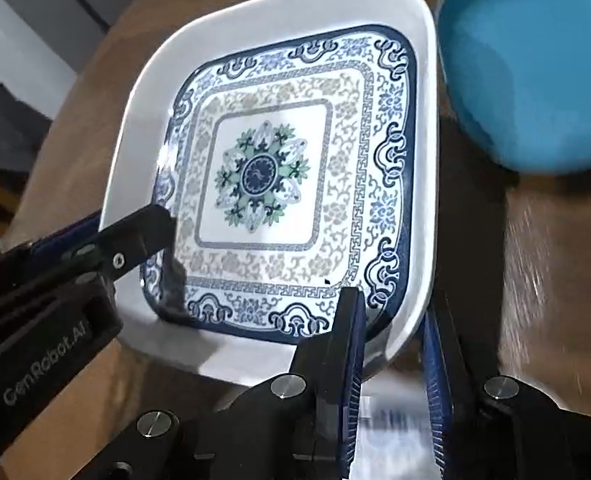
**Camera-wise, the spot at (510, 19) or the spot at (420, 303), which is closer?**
the spot at (420, 303)

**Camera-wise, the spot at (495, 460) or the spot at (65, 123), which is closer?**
the spot at (495, 460)

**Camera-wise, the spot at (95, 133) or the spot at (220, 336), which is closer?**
the spot at (220, 336)

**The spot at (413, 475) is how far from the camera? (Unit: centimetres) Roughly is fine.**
15cm

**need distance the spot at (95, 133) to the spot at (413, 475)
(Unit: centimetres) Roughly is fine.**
32cm

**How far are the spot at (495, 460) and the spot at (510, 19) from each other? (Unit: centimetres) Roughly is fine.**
22cm

